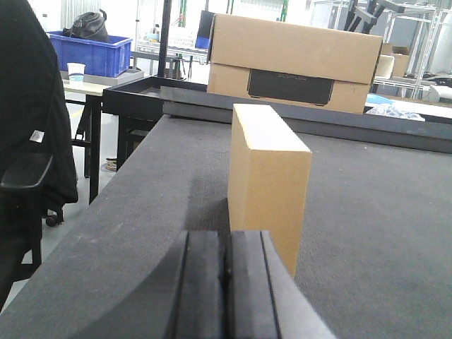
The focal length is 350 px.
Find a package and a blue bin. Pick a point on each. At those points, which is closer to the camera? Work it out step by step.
Package: pixel (287, 63), depth ~ 98.9 cm
Blue bin: pixel (106, 59), depth ~ 160.2 cm
Comparison: 98.9 < 160.2
Closer: package
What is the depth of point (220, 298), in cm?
8.2
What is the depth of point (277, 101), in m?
1.03
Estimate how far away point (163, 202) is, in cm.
51.3
